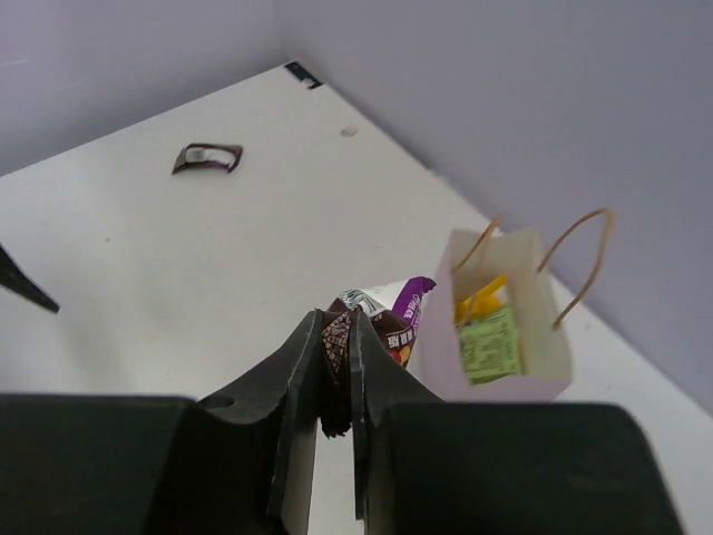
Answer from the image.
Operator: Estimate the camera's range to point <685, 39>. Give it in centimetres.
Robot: 35.8 centimetres
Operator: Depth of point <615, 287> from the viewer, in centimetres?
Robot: 53.7 centimetres
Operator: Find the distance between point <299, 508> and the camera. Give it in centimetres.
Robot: 8.9 centimetres
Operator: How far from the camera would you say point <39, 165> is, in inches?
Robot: 30.0 inches
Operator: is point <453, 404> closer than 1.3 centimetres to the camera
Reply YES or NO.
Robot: NO
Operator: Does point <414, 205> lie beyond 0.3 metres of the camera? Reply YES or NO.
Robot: YES
